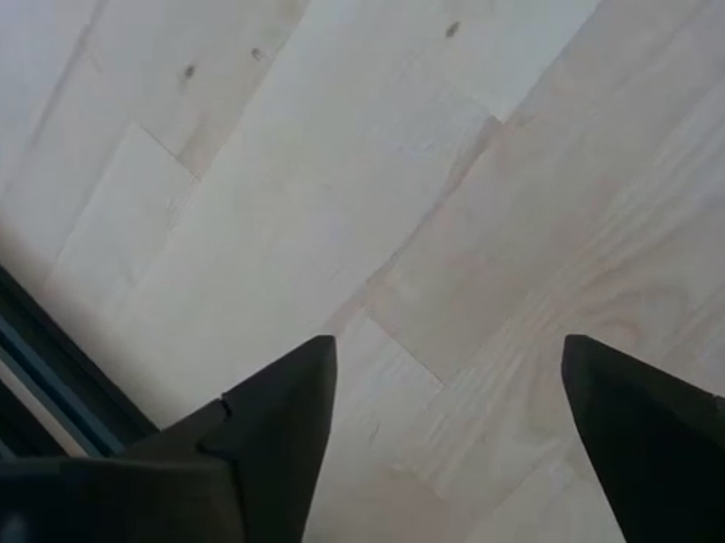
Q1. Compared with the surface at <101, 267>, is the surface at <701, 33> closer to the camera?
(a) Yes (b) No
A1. a

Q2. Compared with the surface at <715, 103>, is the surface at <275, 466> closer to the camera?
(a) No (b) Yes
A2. b

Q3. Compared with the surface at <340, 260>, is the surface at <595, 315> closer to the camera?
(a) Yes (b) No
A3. a

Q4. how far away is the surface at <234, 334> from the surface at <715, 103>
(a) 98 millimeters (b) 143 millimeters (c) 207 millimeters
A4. c

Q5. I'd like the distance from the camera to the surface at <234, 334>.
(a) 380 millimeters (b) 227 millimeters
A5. b

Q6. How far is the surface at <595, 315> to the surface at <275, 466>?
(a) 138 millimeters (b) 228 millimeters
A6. a

